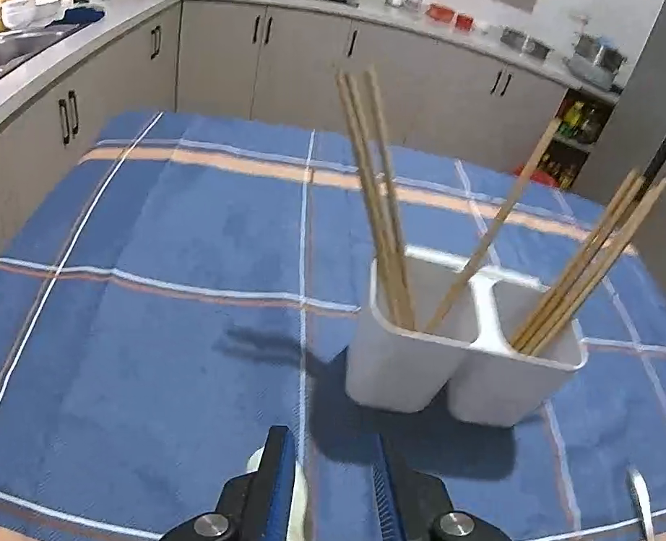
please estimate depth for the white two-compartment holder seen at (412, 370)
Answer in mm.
271 millimetres
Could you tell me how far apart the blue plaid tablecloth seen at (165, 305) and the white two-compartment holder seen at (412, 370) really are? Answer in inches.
7.8 inches
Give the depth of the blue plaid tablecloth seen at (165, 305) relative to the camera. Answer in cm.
33.6 centimetres
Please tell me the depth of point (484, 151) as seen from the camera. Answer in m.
2.283 metres
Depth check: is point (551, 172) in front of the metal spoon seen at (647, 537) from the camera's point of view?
nope
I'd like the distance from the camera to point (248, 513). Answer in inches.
3.1 inches
